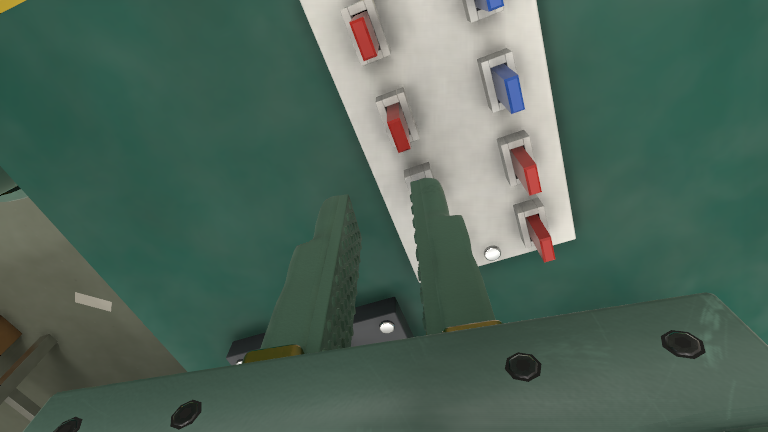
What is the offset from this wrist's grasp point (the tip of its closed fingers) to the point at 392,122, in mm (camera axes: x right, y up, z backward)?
(3, 33, 0)

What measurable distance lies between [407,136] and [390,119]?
0.011 m

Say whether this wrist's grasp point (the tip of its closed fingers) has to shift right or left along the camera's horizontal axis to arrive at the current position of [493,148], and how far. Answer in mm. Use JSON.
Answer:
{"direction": "right", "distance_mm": 49}

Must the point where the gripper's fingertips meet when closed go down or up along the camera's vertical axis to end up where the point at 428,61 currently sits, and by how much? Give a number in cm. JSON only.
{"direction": "up", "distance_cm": 6.1}

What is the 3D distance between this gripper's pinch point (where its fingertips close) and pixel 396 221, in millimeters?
54

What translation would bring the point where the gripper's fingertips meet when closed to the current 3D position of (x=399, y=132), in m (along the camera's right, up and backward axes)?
(0.005, 0.029, -0.001)

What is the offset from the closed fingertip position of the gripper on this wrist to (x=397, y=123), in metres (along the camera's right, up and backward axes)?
(0.005, 0.032, 0.000)

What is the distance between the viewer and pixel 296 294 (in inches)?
4.05

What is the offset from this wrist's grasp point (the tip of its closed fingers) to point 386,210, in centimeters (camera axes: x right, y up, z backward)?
(0.1, 0.1, -6.0)

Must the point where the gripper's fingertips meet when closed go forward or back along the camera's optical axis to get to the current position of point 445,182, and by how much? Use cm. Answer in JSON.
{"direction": "forward", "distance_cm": 4.3}

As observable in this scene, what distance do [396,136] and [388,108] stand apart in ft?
0.064

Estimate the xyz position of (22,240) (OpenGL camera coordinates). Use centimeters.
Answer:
(-105.0, -7.1, -119.3)

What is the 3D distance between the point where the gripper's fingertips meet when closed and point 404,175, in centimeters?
3.9

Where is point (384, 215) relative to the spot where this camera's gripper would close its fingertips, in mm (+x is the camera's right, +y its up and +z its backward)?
(0, -2, -61)

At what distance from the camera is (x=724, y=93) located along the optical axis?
18.1 centimetres

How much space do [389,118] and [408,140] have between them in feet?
0.037

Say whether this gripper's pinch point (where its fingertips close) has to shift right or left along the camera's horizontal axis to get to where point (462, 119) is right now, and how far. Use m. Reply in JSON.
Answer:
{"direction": "right", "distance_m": 0.034}

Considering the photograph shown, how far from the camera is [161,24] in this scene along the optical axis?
169 millimetres

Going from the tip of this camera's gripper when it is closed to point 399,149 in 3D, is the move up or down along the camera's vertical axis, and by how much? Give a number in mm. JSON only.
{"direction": "up", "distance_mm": 23}

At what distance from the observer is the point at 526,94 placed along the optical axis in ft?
0.571
